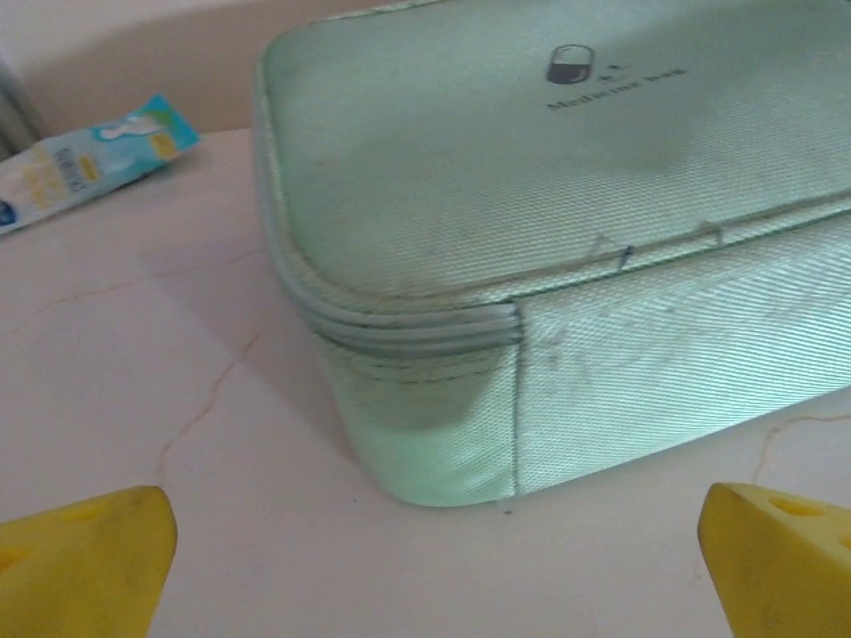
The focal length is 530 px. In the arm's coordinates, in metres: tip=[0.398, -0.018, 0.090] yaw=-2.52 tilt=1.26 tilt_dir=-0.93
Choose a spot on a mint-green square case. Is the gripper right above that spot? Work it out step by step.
Mint-green square case: at (559, 253)
Where the gripper would land: below the picture
Gap right in the picture ~ 0.031 m
Gap up in the picture ~ 0.055 m
Picture right, in the arm's axes = (cos(yaw), sin(yaw)) = (cos(-2.52), sin(-2.52)) = (-0.813, -0.582)
Picture up, in the arm's axes = (-sin(yaw), cos(yaw)) = (0.582, -0.813)
Move = gap right * picture right + gap up * picture up = 0.031 * (-0.813, -0.582) + 0.055 * (0.582, -0.813) = (0.007, -0.063) m
New position = tip + move = (0.398, -0.018) + (0.007, -0.063) = (0.405, -0.081) m
Length of the move = sqrt(0.007**2 + (-0.063)**2) = 0.063 m
Lined up (within 0.02 m)? 0.063 >= 0.02, so no
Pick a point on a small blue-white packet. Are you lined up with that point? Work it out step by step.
Small blue-white packet: at (87, 173)
Where the gripper would land: below the picture
Gap right in the picture ~ -0.232 m
Gap up in the picture ~ 0.270 m
Picture right, in the arm's axes = (cos(yaw), sin(yaw)) = (cos(-2.52), sin(-2.52)) = (-0.813, -0.582)
Picture up, in the arm's axes = (-sin(yaw), cos(yaw)) = (0.582, -0.813)
Move = gap right * picture right + gap up * picture up = -0.232 * (-0.813, -0.582) + 0.270 * (0.582, -0.813) = (0.346, -0.084) m
New position = tip + move = (0.398, -0.018) + (0.346, -0.084) = (0.744, -0.102) m
Length of the move = sqrt(0.346**2 + (-0.084)**2) = 0.356 m
Lined up (within 0.02 m)? 0.356 >= 0.02, so no
